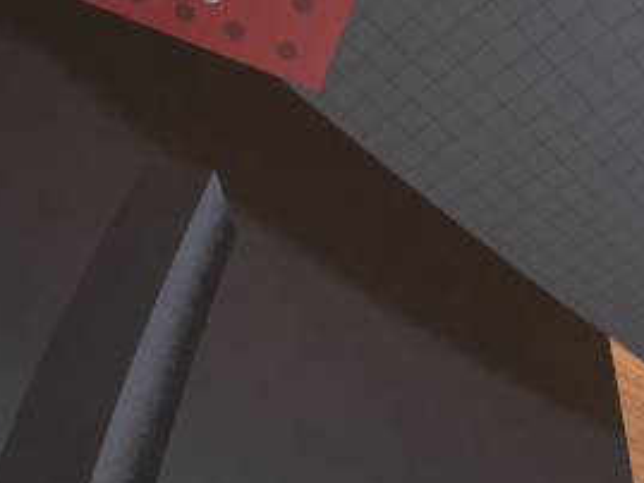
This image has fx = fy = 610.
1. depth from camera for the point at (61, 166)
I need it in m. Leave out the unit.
0.646
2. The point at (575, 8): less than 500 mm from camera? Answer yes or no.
yes
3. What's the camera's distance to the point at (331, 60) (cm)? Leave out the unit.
36.6
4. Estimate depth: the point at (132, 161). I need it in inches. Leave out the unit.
28.3
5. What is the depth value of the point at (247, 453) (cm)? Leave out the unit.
64.8
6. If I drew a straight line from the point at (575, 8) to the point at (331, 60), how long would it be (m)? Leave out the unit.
0.153
